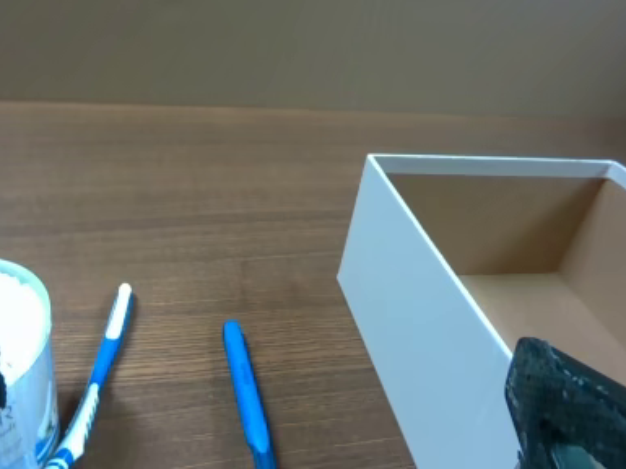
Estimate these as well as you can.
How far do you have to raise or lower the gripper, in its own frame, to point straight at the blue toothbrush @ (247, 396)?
down: 0.150 m

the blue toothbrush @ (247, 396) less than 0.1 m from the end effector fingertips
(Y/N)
N

